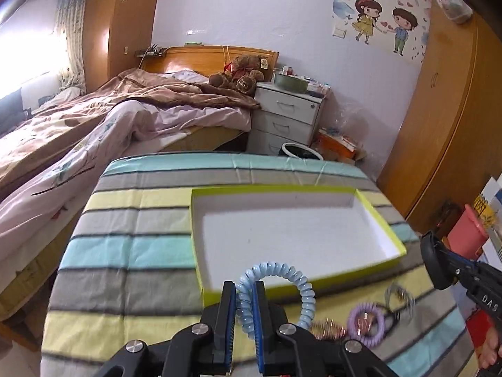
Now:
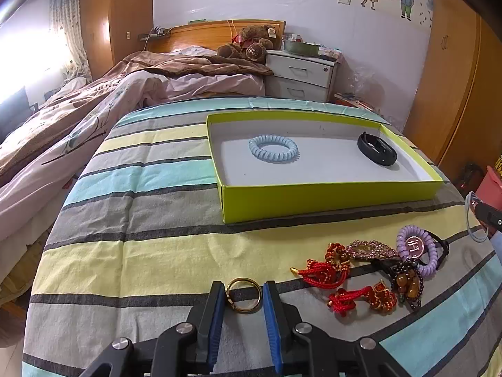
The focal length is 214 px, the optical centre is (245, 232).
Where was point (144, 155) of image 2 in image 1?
[133, 223]
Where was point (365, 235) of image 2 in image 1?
[320, 316]
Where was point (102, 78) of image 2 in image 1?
[96, 92]
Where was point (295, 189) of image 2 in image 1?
hidden
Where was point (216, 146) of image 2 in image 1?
[197, 225]
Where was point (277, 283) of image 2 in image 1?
[243, 358]
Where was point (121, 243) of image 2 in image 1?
[122, 318]
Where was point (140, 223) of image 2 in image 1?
[135, 301]
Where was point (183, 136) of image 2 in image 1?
[169, 204]
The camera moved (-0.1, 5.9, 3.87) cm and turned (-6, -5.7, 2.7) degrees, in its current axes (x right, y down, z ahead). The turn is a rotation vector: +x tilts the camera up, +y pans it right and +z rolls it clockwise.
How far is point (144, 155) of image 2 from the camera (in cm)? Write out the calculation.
In image 1: (133, 223)
Lens distortion: too large to triangulate
Depth by eye: about 22.0 cm
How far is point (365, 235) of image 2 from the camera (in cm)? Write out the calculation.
In image 1: (320, 316)
Lens distortion: too large to triangulate
Depth by eye: about 16.2 cm
